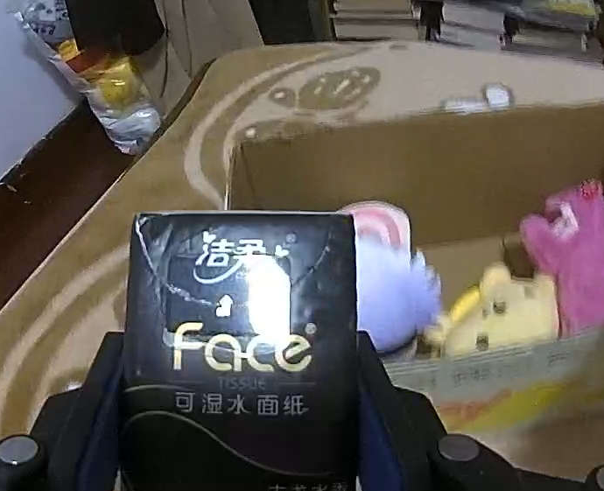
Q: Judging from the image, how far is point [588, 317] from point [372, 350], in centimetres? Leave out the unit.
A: 20.6
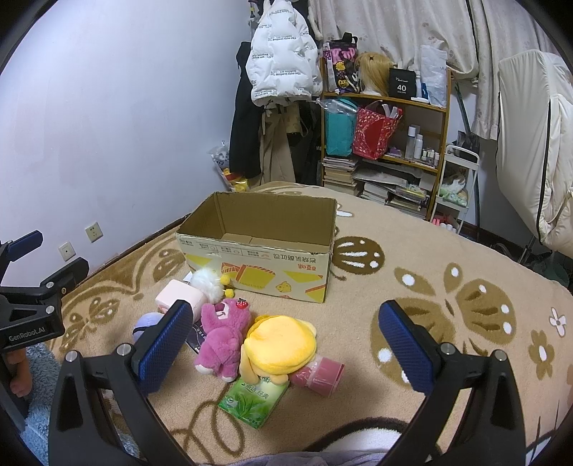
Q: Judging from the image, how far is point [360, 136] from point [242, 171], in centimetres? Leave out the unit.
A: 69.6
